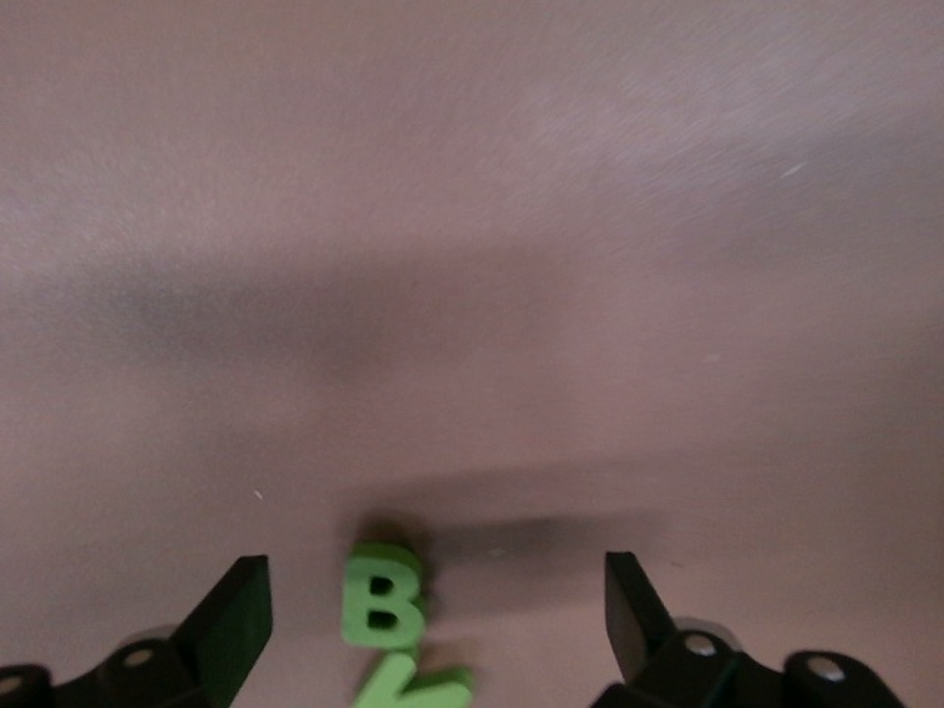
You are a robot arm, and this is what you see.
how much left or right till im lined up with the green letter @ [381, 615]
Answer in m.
Roughly 0.018 m to the left for the green letter @ [381, 615].
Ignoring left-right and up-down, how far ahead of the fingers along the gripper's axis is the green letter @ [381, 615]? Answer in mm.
Around 11 mm to go.
